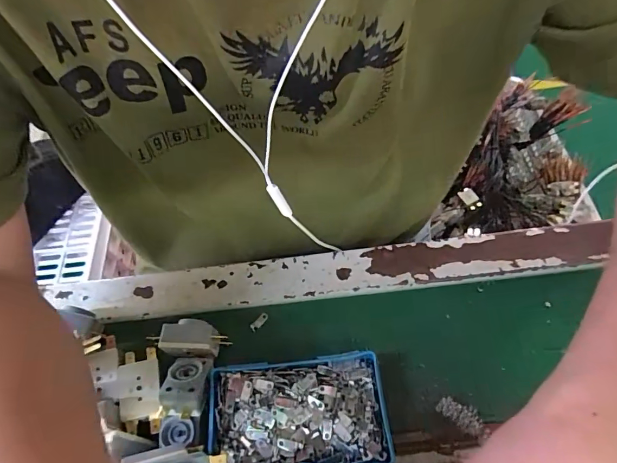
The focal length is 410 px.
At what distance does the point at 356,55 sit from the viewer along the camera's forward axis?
23.2 centimetres

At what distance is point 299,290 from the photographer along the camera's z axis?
1.095 feet

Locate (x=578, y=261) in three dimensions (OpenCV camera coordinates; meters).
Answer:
(0.211, 0.024, 0.322)

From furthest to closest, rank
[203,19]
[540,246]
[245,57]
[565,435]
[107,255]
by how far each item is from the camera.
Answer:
1. [107,255]
2. [540,246]
3. [245,57]
4. [203,19]
5. [565,435]

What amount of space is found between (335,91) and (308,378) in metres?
0.191

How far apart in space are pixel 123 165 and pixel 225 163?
69mm

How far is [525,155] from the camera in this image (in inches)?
38.92

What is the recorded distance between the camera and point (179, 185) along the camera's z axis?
0.309m

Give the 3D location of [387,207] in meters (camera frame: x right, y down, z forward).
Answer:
(0.071, -0.021, 0.370)

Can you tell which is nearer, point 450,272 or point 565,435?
point 565,435

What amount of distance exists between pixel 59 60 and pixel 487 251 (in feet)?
1.040

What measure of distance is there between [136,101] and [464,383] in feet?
0.929

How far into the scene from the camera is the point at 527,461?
6.37 inches

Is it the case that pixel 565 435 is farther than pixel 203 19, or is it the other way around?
pixel 203 19

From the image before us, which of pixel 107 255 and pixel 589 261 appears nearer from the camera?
pixel 589 261

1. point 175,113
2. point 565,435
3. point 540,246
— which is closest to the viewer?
point 565,435

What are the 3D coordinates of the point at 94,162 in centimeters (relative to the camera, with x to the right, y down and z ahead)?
(-14.1, -4.5, 27.2)

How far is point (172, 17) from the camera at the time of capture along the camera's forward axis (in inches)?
7.93

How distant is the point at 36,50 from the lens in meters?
0.194

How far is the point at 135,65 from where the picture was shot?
22.2 cm

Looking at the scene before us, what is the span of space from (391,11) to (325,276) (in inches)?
7.80

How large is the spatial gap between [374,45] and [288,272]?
0.615 feet

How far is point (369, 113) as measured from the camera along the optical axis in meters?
0.268
